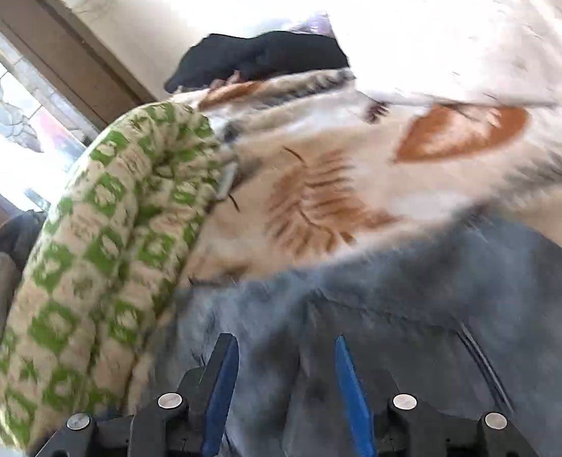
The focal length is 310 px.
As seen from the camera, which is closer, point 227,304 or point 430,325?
point 430,325

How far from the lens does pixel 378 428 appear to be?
64mm

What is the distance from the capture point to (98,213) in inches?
10.68

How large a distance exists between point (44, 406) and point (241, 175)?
0.356 m

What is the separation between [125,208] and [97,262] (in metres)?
0.066

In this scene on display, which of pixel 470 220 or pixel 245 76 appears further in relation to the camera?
pixel 245 76

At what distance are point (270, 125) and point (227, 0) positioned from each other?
0.535 metres

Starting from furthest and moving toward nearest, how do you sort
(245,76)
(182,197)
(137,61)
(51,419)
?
(137,61) > (245,76) > (182,197) > (51,419)

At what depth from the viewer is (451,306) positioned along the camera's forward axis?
0.543 ft

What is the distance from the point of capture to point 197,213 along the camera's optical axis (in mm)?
382

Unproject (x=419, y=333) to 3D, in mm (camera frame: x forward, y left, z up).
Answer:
(170, -85, -62)

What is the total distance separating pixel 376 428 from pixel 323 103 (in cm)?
40.4

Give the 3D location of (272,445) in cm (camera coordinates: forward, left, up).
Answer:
(16.2, 0.6, -13.4)

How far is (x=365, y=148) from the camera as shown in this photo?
324 mm

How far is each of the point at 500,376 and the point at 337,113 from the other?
1.139 feet

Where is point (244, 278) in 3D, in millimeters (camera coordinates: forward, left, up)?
(297, 36, -47)

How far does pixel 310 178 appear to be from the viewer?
0.340m

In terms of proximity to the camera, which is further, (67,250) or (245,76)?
(245,76)

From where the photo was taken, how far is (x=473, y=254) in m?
0.171

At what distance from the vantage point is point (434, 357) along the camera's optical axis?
0.523 ft

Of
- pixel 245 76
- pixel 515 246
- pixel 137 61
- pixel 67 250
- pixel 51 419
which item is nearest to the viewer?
pixel 515 246

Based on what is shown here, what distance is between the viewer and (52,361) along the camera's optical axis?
0.199 metres

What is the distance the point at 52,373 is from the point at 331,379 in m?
0.231
